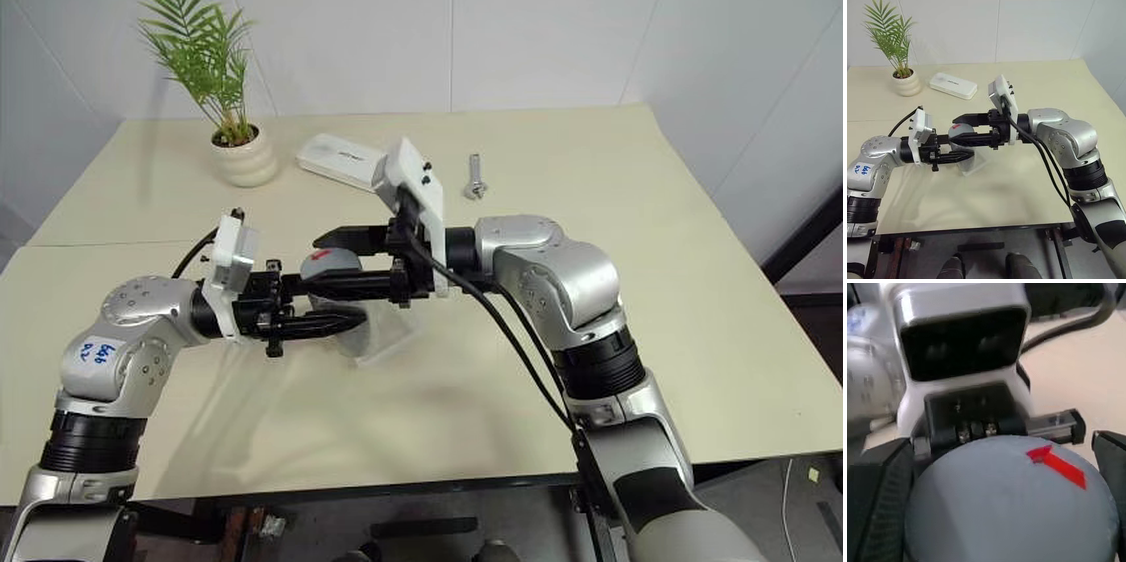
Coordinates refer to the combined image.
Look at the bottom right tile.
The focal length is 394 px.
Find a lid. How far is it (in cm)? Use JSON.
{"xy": [1009, 507], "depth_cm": 8.2}
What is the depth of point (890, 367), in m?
0.231
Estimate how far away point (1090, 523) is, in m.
0.079
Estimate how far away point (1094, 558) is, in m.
0.075
